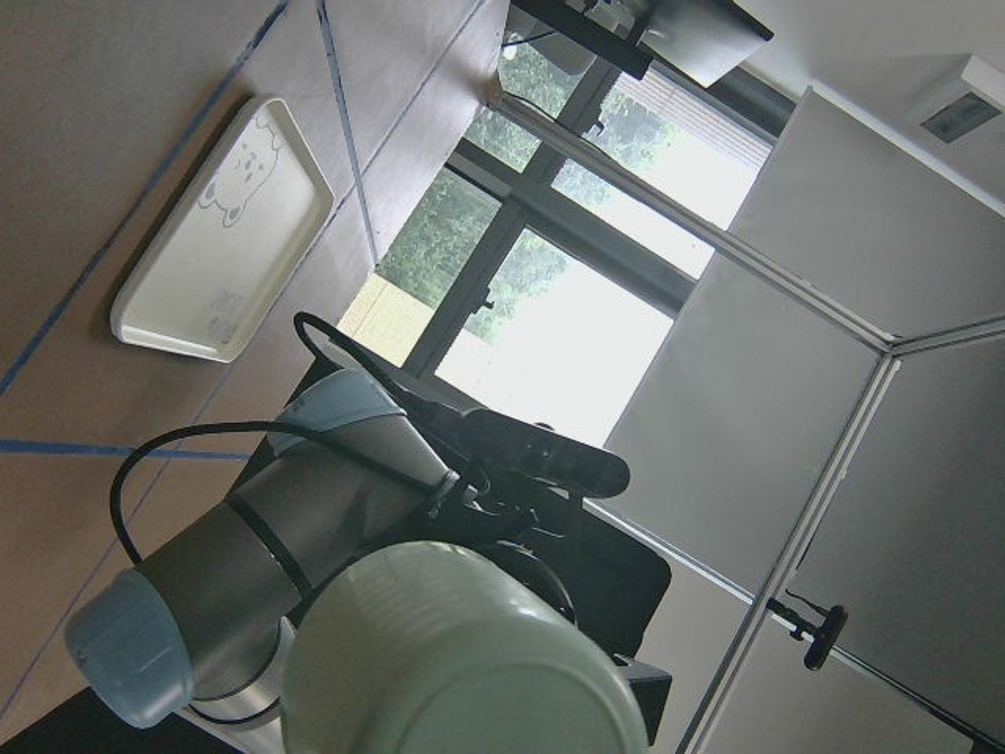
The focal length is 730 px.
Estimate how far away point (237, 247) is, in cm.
68.5
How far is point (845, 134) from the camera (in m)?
2.745
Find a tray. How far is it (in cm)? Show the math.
Location: (256, 204)
Edges: (162, 350), (301, 135)
Apparent size = √((301 − 162)² + (350 − 135)²) = 256 px
Physical size ≈ 22.7 cm
Distance from the camera = focal length × physical size ÷ apparent size = 730 × 22.7 ÷ 256 = 64.7 cm
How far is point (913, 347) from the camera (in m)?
1.331
